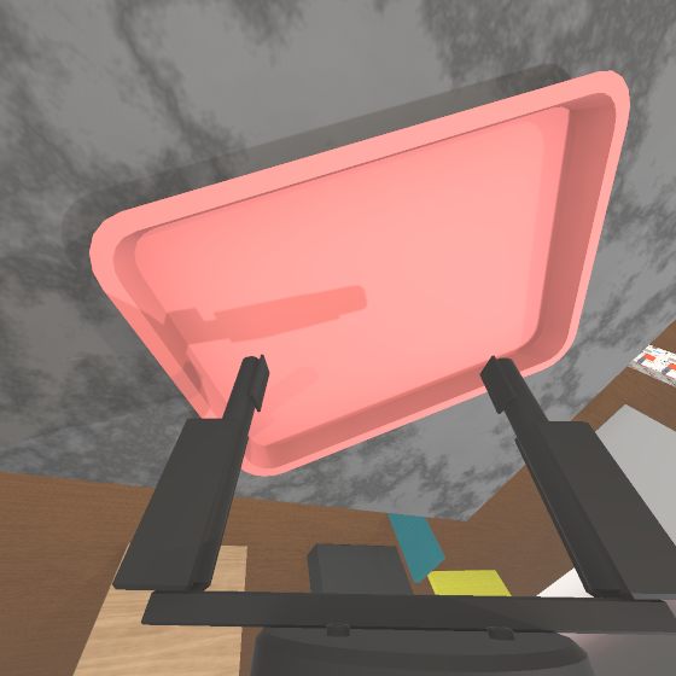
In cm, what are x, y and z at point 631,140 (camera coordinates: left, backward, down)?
(-19.3, -16.7, -13.0)

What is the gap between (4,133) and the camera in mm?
103

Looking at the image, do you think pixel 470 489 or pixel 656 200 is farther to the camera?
pixel 470 489

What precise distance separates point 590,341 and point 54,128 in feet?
1.32

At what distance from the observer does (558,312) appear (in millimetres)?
203

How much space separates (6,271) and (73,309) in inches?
1.10

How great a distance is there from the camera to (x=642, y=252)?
0.21 metres

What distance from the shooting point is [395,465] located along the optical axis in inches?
10.40

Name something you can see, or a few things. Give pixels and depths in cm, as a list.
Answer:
- tray [376,268]: 16.2 cm

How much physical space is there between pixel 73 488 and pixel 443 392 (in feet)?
4.35

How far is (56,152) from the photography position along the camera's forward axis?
10.8 cm

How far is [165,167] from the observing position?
11.9cm

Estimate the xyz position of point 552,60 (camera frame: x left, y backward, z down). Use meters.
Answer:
(-0.115, -0.137, -0.148)

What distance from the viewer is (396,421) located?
0.655 feet

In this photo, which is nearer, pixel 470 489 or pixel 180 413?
pixel 180 413

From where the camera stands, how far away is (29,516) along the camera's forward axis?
90.9 cm

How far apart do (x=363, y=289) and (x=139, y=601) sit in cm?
150.8
